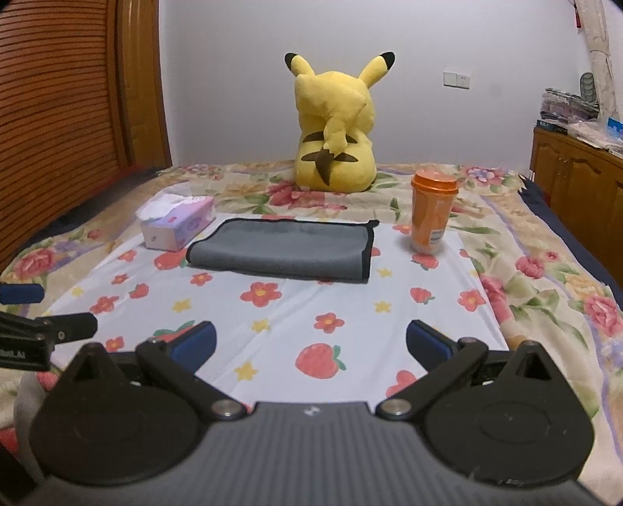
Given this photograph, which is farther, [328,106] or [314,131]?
[314,131]

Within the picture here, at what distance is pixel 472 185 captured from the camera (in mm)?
858

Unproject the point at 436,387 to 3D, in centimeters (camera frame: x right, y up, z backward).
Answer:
(3.1, -3.3, -6.2)

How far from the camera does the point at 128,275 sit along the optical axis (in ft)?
1.417

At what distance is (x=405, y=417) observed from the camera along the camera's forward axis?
0.052m

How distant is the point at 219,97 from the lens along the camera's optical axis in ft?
5.359

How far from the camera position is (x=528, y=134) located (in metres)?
1.368

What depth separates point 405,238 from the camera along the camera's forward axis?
53.1cm

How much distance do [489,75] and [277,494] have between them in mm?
1982

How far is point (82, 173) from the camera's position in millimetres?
704

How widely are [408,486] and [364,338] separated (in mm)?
297

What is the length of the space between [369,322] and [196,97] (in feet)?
6.425

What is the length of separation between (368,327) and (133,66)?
203.3cm

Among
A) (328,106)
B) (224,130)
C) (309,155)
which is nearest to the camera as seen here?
(328,106)

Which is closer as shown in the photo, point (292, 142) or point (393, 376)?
point (393, 376)

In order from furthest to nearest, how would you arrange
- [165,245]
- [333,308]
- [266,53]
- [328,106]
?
[266,53] → [328,106] → [165,245] → [333,308]

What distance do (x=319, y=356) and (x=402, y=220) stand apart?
0.432 metres

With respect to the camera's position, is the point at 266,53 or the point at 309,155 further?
the point at 266,53

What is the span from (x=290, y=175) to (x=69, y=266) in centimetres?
72.5

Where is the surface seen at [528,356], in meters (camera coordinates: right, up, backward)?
(0.070, -0.033, -0.070)

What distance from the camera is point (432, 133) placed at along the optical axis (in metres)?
1.551

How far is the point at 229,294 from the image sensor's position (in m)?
0.395

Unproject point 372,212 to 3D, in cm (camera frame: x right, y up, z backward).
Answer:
(13.8, 10.1, -66.8)
